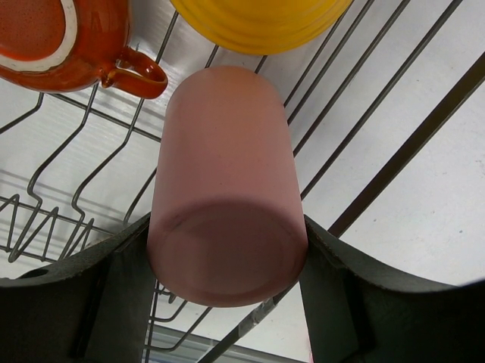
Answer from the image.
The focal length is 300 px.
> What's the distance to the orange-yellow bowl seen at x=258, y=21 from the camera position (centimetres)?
15.9 cm
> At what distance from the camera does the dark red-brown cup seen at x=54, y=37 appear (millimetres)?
126 mm
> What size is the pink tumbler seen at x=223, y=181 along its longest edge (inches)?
4.8 in
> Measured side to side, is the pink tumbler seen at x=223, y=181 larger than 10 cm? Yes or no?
No
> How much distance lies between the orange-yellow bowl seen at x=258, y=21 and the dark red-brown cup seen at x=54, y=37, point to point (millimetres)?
99 mm
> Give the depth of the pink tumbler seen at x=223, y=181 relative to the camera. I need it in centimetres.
10.0 cm
